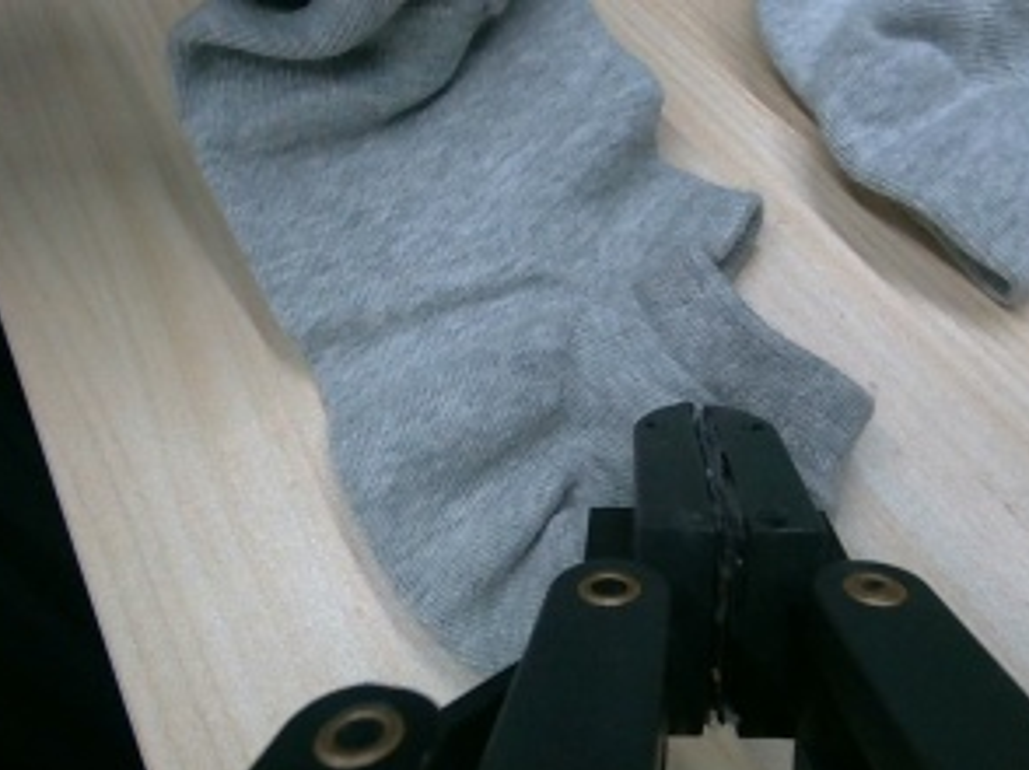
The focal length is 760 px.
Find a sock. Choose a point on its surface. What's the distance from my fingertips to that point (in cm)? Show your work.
Where the fingertips would meet: pixel (691, 478), depth ≈ 11.2 cm
Sock: pixel (491, 260), depth ≈ 13.4 cm
Ahead = object depth − fingertip depth = 13.4 − 11.2 = 2.2 cm
Right of the fingertips ≈ -3.3 cm
Down from the fingertips ≈ -3.7 cm
Distance = √(ahead² + right² + down²) = √(2.2² + (-3.3)² + (-3.7)²) = 5.4 cm
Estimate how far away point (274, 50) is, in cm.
12.6
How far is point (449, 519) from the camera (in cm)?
10.6
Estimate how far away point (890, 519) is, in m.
0.114
